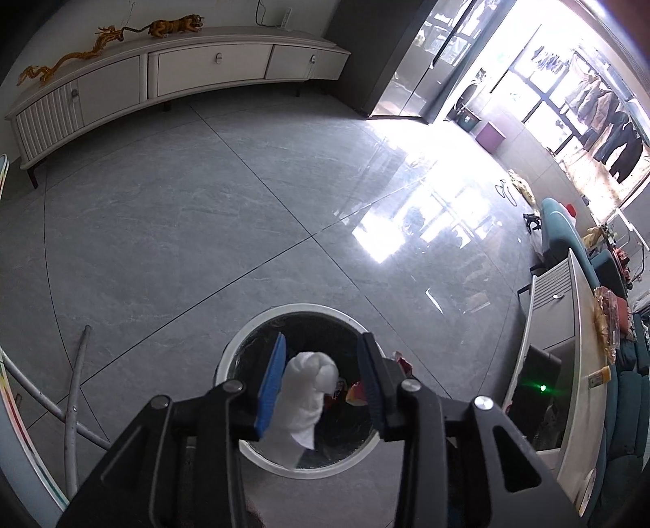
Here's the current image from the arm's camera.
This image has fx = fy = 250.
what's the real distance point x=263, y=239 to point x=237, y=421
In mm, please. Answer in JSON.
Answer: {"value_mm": 660}
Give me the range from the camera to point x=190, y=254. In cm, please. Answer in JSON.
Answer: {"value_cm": 59.9}
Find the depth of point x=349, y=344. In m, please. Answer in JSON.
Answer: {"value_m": 0.382}
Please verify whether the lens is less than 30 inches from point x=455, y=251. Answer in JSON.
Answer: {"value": false}
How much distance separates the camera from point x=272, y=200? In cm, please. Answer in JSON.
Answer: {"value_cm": 77.8}
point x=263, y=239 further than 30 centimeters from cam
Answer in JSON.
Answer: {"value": true}
